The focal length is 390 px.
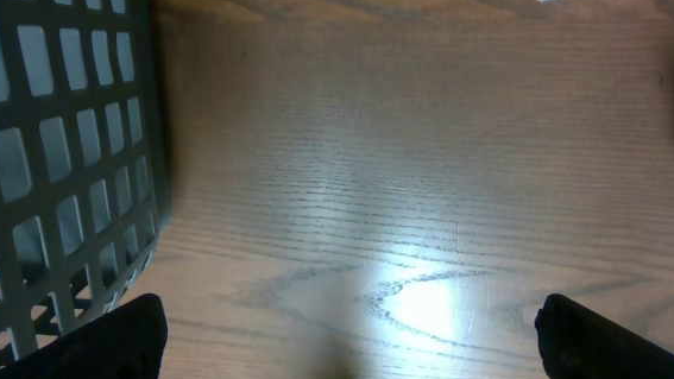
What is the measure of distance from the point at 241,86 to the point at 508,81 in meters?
0.179

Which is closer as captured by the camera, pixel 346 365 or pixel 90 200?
pixel 90 200

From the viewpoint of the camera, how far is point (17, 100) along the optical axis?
0.470ft

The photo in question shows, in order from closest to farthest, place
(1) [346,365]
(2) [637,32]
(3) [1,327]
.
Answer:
(3) [1,327], (2) [637,32], (1) [346,365]

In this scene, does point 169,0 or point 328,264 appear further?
point 328,264

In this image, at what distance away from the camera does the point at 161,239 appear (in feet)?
1.044

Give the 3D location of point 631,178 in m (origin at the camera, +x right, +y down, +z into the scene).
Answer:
(0.203, -0.007, 0.257)

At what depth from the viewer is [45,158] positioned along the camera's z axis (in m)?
0.160

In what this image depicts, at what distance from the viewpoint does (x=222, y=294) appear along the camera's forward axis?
0.329 metres

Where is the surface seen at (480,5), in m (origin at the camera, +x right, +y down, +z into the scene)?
(0.089, -0.114, 0.233)

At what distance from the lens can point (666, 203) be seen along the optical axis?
26.0 centimetres

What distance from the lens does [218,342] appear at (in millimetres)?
347

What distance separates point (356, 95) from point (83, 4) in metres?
0.156

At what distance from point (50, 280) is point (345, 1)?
0.708ft

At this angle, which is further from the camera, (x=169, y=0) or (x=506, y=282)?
(x=506, y=282)

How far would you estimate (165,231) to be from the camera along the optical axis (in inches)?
12.40

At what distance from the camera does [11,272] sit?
0.143 m

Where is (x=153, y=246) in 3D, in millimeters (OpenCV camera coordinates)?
(-124, 39, 266)

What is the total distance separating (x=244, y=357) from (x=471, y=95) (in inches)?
11.40

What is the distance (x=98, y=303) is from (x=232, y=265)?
0.406 feet

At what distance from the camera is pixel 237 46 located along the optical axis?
259 millimetres

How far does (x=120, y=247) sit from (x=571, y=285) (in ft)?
1.019

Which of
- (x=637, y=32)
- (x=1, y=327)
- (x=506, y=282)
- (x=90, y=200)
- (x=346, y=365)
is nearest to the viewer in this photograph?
(x=1, y=327)
